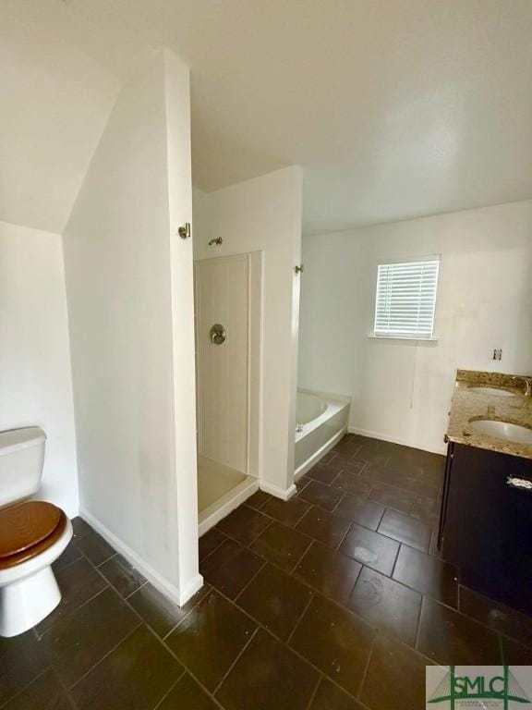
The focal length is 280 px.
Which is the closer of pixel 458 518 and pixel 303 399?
pixel 458 518

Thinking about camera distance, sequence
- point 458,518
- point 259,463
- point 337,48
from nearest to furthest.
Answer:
1. point 337,48
2. point 458,518
3. point 259,463

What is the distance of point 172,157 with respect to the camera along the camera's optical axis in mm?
1084

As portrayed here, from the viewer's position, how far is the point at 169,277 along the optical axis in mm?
1138

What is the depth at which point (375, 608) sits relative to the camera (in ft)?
4.41

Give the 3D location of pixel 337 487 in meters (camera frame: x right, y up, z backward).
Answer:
(0.59, -1.10, -2.29)

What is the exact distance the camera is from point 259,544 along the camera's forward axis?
5.61 feet

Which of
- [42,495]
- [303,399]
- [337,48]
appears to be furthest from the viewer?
[303,399]

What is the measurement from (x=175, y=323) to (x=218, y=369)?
1.33 m

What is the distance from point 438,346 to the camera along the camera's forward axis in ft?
9.14

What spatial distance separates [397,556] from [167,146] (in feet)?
7.85

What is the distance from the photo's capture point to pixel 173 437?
1236 mm

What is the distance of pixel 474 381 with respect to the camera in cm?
259

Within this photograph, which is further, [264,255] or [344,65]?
[264,255]

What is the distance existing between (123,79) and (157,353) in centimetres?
121

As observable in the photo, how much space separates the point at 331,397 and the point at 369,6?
3.10 m

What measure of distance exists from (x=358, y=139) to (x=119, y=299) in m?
1.58

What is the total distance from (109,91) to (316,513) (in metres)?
2.65

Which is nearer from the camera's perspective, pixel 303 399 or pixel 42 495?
pixel 42 495

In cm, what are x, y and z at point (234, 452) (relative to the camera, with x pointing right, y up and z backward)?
(-28, -85, -243)

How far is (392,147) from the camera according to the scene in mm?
1624

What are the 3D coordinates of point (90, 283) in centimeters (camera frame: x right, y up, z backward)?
(-99, 40, -155)

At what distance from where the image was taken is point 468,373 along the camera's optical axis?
8.56 ft
